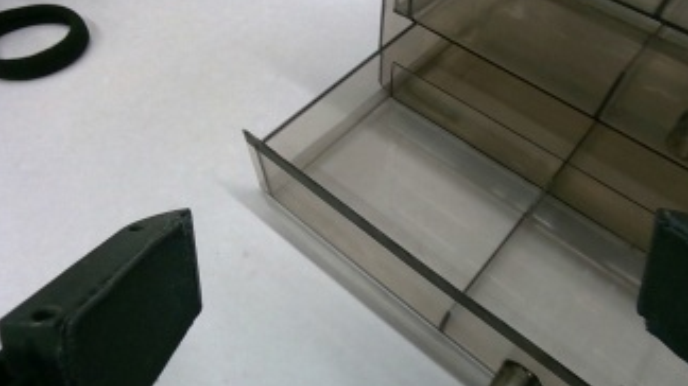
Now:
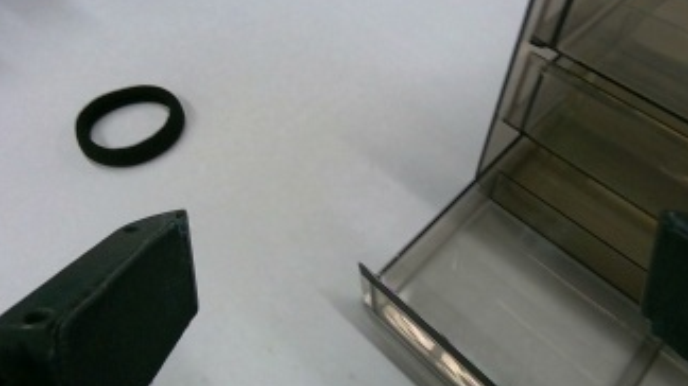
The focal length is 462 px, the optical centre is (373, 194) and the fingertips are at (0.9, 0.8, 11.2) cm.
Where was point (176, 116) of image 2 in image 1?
[79, 34]
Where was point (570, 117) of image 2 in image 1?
[463, 3]
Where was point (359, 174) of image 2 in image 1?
[266, 83]
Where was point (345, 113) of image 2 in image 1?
[255, 31]
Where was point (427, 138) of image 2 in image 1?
[336, 51]
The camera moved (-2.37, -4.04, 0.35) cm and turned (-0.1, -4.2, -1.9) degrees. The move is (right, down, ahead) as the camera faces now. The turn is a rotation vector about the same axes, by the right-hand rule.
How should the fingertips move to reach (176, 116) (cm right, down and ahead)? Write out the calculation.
In image 1: (79, 34)
Lens distortion: small
Without the rotation = (79, 34) rotated by (0.1, 4.2, 1.9) degrees = (130, 31)
Parallax in y = 31 − 116 = -85 px
Pixels from centre = 31 − 194 = -163 px
Depth = (focal length × move down − pixels from centre × move ahead) ÷ parallax = (462 × (-4.04) − (-163) × 0.35) ÷ (-85) = (-1866.48 − (-57.05)) ÷ (-85) = -1809.43 ÷ (-85) = 21.3 cm
Right of the camera = (x − centre x) × depth ÷ focal length = (176 − 373) × 21.3 ÷ 462 = -9.1 cm
Down from the camera = (y − centre y) × depth ÷ focal length = (116 − 194) × 21.3 ÷ 462 = -3.6 cm
From the fingertips = (right, down, depth) − fingertips = (-9.1, -3.6, 21.3) − (0.9, 0.8, 11.2) = (-10.0, -4.4, 10.1) cm
Would closing now pinch that exact spot? no
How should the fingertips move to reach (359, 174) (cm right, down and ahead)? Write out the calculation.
In image 1: (266, 83)
Lens distortion: small
Without the rotation = (266, 83) rotated by (0.1, 4.2, 1.9) degrees = (305, 81)
Parallax in y = 81 − 174 = -93 px
Pixels from centre = 81 − 194 = -113 px
Depth = (focal length × move down − pixels from centre × move ahead) ÷ parallax = (462 × (-4.04) − (-113) × 0.35) ÷ (-93) = (-1866.48 − (-39.55)) ÷ (-93) = -1826.93 ÷ (-93) = 19.6 cm
Right of the camera = (x − centre x) × depth ÷ focal length = (359 − 373) × 19.6 ÷ 462 = -0.6 cm
Down from the camera = (y − centre y) × depth ÷ focal length = (174 − 194) × 19.6 ÷ 462 = -0.8 cm
From the fingertips = (right, down, depth) − fingertips = (-0.6, -0.8, 19.6) − (0.9, 0.8, 11.2) = (-1.5, -1.6, 8.4) cm
Would closing now pinch that exact spot? no
